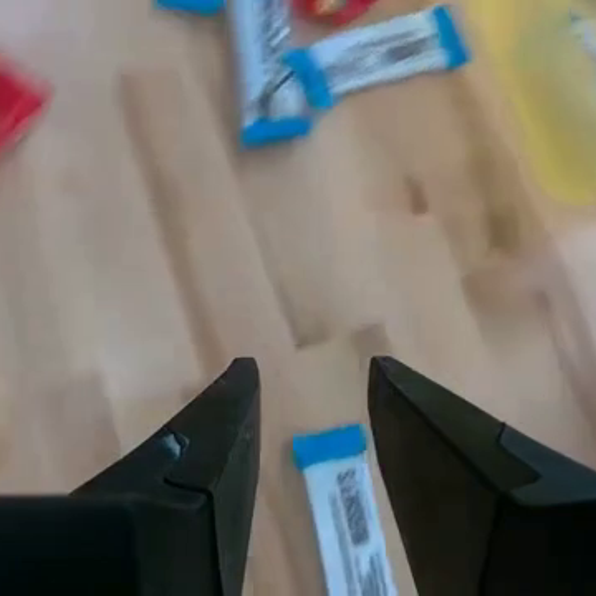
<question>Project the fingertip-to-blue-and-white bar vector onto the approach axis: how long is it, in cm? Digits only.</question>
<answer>8.8</answer>
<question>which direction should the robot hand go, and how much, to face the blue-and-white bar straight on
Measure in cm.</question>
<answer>1.8 right / 11.1 down</answer>
